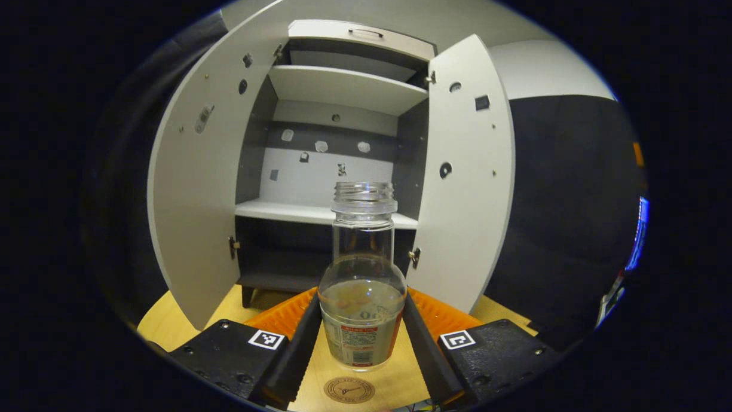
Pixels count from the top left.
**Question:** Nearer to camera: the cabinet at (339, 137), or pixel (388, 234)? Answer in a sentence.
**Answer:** Looking at the cabinet at (339, 137) and pixel (388, 234), the camera sits closer to pixel (388, 234).

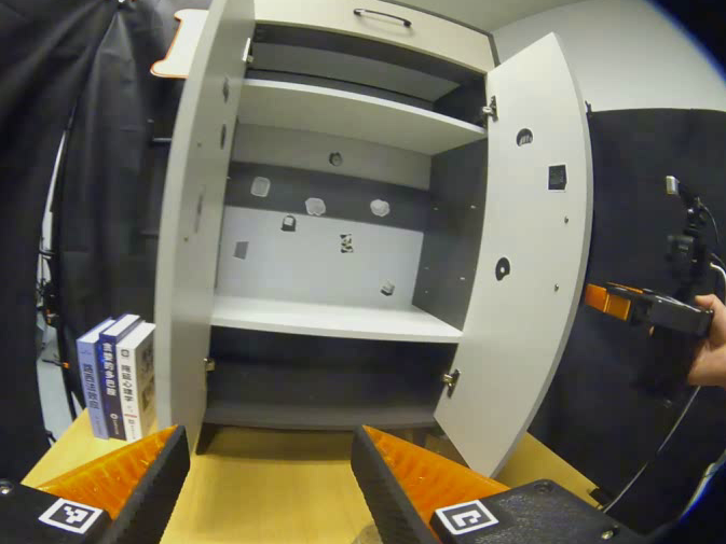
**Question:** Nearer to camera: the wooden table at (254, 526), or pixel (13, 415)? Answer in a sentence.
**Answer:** Looking at the wooden table at (254, 526) and pixel (13, 415), the camera sits closer to the wooden table at (254, 526).

